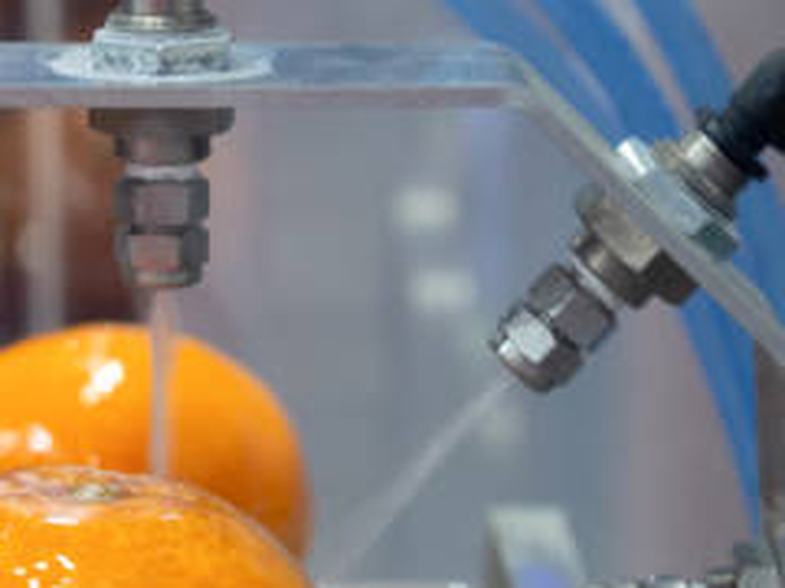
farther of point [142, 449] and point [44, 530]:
Point [142, 449].
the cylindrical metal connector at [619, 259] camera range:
60.6 cm.
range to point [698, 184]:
60.6 cm.
